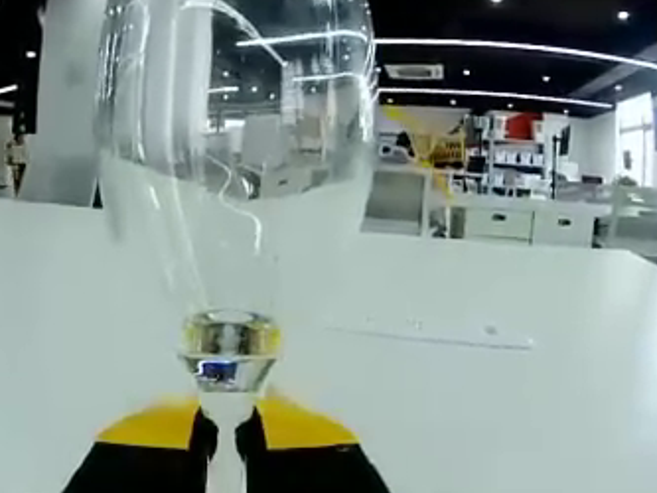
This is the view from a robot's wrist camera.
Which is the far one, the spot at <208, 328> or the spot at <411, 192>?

the spot at <411, 192>

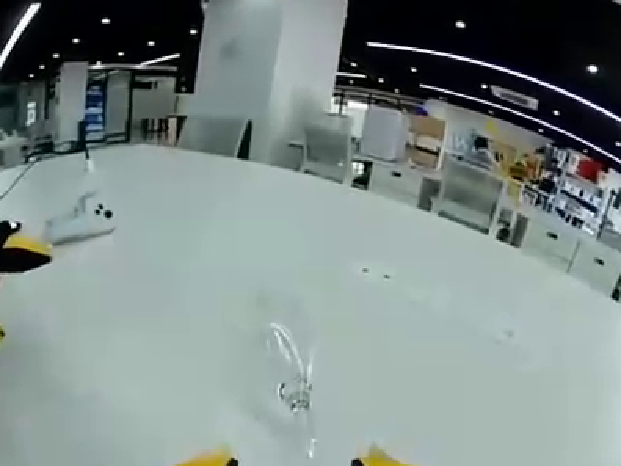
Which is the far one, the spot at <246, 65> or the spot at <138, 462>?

the spot at <246, 65>

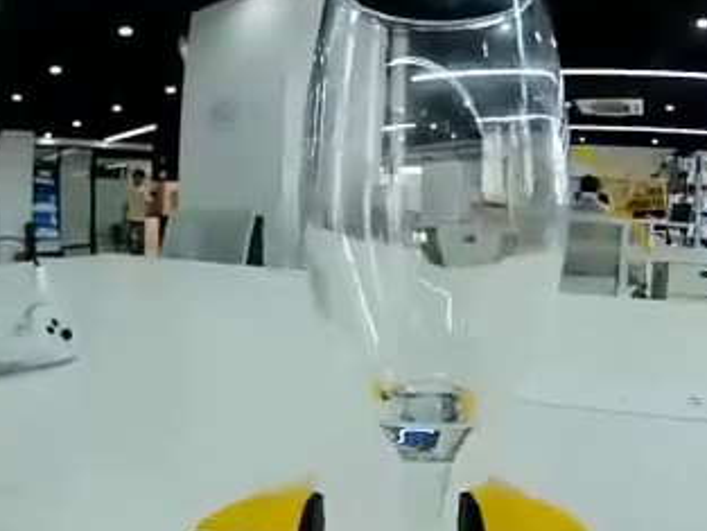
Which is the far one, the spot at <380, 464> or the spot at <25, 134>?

the spot at <25, 134>

